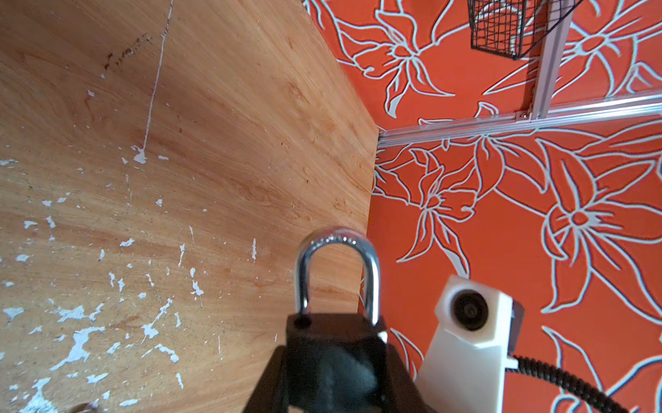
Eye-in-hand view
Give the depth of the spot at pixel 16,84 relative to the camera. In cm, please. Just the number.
19.2
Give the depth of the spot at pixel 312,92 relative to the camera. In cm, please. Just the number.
50.3
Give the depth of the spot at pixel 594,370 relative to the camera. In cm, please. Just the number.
48.7
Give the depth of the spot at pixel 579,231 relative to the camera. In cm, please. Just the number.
55.8
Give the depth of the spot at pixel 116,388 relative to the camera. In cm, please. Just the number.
24.1
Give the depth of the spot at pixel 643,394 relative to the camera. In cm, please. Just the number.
44.9
